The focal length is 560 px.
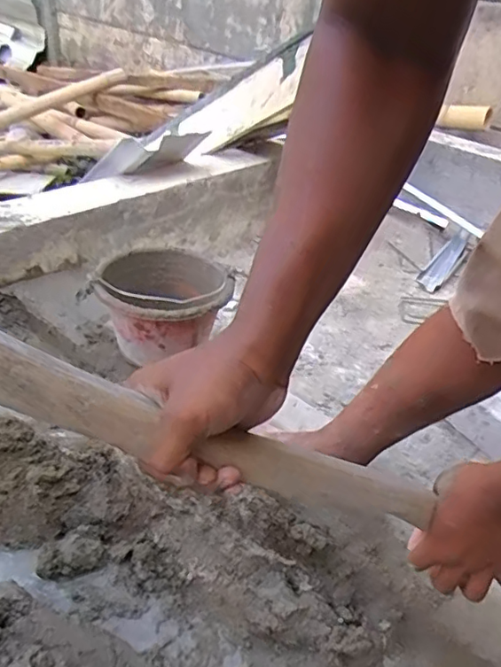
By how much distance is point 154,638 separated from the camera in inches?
27.94

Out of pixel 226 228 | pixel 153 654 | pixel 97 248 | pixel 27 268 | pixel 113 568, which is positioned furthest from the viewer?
pixel 226 228

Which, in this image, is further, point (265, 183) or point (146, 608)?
point (265, 183)

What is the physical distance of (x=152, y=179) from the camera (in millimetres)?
1511

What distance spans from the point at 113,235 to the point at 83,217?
0.335 feet

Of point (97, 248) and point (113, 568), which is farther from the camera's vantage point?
point (97, 248)

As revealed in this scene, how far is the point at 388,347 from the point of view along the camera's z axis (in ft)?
4.600

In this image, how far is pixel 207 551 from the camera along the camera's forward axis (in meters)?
0.805

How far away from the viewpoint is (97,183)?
1.413m

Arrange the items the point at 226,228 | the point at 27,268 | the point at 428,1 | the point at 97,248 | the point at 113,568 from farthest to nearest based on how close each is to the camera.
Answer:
the point at 226,228, the point at 97,248, the point at 27,268, the point at 113,568, the point at 428,1

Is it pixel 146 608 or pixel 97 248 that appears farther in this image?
pixel 97 248

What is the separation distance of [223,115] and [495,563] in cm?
151.9

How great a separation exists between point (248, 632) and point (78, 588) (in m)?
0.242

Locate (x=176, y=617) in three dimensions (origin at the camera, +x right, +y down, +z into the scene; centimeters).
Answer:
(-10.3, 39.0, 73.5)

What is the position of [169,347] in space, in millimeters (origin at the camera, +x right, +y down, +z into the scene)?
(-141, 27, 967)

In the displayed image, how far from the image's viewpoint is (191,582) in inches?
30.56

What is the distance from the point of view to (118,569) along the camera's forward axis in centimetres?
76.2

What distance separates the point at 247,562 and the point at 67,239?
851 mm

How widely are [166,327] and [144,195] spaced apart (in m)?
0.642

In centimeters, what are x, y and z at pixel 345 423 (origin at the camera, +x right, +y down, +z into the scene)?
(13.2, 12.9, 77.8)

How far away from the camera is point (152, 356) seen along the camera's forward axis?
98.4cm

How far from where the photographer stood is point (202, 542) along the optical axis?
809 mm

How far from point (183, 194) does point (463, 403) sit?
3.546 feet
